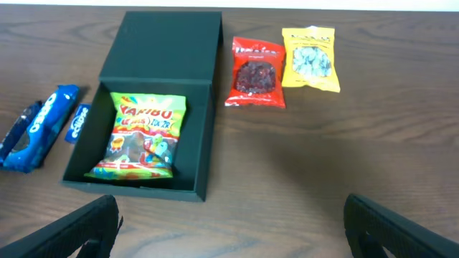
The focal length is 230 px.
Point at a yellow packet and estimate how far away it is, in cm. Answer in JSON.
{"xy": [310, 70], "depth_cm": 45.9}
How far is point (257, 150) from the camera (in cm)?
41.7
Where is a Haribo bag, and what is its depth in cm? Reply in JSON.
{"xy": [150, 113], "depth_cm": 42.3}
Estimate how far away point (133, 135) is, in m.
0.41
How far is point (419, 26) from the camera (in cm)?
53.2
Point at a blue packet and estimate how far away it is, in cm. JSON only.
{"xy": [29, 151], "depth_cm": 39.7}
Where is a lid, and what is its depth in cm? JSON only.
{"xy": [163, 51], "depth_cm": 42.4}
